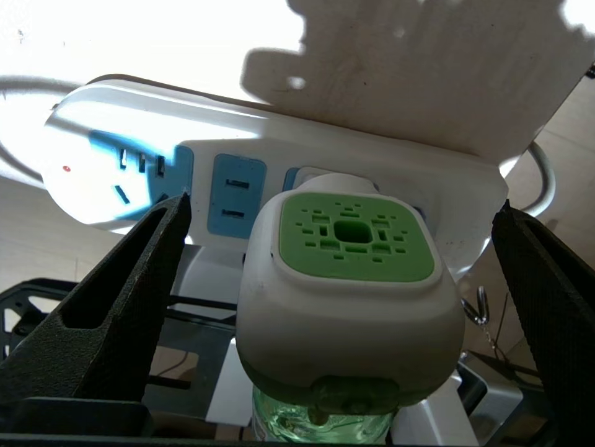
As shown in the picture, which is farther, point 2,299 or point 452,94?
point 2,299

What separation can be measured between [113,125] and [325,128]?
3.05 inches

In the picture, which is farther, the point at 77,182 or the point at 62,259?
the point at 62,259

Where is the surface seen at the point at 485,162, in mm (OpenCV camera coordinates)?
(79, -26, 167)

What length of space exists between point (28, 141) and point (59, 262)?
3.895 feet

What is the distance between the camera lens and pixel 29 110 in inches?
6.49

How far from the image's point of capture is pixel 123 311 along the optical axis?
0.282 feet

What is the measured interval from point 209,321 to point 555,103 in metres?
0.353

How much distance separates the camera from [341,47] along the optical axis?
151mm

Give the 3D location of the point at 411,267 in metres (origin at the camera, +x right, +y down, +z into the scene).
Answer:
(0.026, 0.010, 0.091)

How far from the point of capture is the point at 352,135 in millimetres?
159

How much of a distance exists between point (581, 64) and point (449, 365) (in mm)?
138

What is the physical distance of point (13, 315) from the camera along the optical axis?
41.5 cm

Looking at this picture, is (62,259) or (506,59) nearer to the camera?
(506,59)

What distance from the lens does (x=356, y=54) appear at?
0.499 feet

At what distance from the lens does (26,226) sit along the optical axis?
1126 mm

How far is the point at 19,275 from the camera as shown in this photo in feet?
4.015
